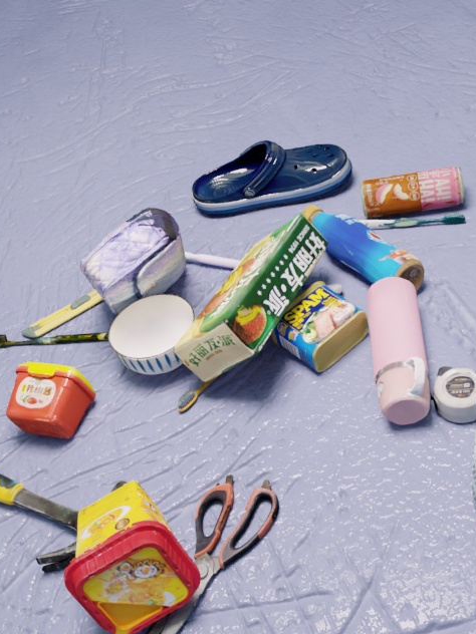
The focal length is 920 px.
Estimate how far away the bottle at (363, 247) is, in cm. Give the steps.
Edges: (302, 212), (420, 287)
Physical size across the line of sight ≈ 19.4 cm
Size in the image = sqrt((420 - 302)^2 + (287 - 212)^2) = 140 px
Depth = focal length * physical size / size in the image = 920 * 19.4 / 140 = 127.5 cm
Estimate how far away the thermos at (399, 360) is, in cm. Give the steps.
Edges: (387, 277), (409, 425)
Physical size across the line of sight ≈ 18.3 cm
Size in the image = sqrt((409 - 387)^2 + (425 - 277)^2) = 150 px
Depth = focal length * physical size / size in the image = 920 * 18.3 / 150 = 112.2 cm
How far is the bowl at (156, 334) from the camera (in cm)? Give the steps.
Edges: (110, 326), (190, 326)
Physical size across the line of sight ≈ 10.6 cm
Size in the image = 190 - 110 = 80 px
Depth = focal length * physical size / size in the image = 920 * 10.6 / 80 = 121.9 cm
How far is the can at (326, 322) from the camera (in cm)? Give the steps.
Edges: (342, 296), (296, 358)
Physical size across the line of sight ≈ 9.9 cm
Size in the image = sqrt((342 - 296)^2 + (358 - 296)^2) = 77 px
Depth = focal length * physical size / size in the image = 920 * 9.9 / 77 = 118.3 cm
